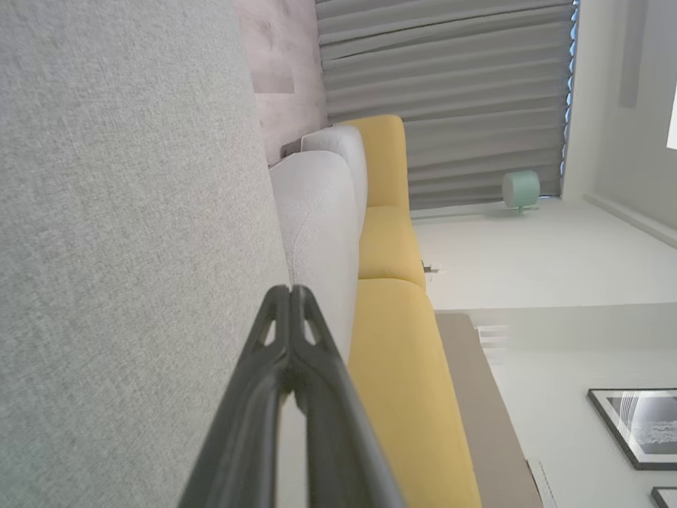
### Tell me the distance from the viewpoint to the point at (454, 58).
334.5 cm

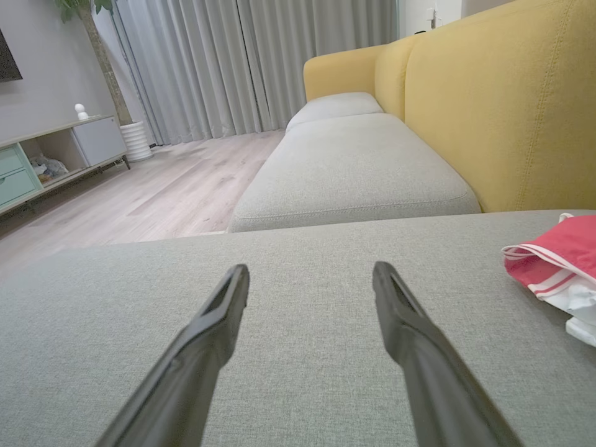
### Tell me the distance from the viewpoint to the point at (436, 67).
98.3 cm

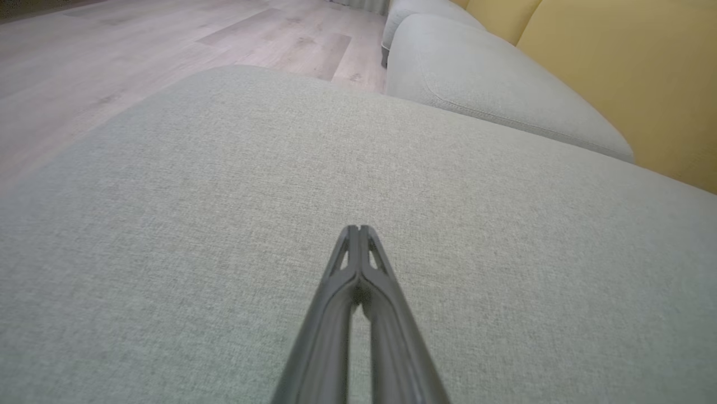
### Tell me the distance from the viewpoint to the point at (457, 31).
102.9 cm

